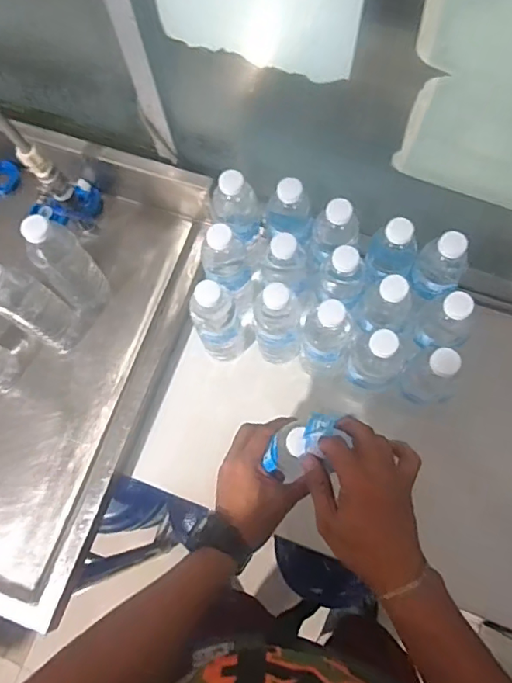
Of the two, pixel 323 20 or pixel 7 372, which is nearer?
pixel 323 20

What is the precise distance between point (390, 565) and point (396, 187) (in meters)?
0.45

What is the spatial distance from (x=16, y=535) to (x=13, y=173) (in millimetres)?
552

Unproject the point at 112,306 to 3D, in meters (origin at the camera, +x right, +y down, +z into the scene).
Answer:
(-0.219, -0.053, 0.813)

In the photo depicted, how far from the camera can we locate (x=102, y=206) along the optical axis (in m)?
0.84

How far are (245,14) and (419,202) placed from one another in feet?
0.98

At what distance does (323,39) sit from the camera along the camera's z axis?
502 mm

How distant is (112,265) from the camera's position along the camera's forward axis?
0.83m

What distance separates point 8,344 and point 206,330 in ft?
1.05

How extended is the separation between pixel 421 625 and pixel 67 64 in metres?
0.81

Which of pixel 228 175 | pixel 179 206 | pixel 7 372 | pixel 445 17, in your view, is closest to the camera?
pixel 445 17

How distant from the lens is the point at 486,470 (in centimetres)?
77.0

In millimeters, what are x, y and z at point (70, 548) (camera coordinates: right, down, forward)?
(-242, 269, 695)

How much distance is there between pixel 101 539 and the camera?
4.802ft

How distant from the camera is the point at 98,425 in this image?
73.8cm

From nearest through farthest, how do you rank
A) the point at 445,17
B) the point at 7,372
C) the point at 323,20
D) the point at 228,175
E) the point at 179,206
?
the point at 445,17, the point at 323,20, the point at 228,175, the point at 7,372, the point at 179,206

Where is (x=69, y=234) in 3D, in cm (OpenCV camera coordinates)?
(-22.0, -12.6, 62.9)

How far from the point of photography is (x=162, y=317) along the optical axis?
0.80m

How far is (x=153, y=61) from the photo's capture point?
1.981 ft

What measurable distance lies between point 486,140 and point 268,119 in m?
0.26

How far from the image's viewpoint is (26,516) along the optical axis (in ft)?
2.37

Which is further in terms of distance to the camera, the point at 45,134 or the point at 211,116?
the point at 45,134

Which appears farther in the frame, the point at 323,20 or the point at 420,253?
the point at 420,253
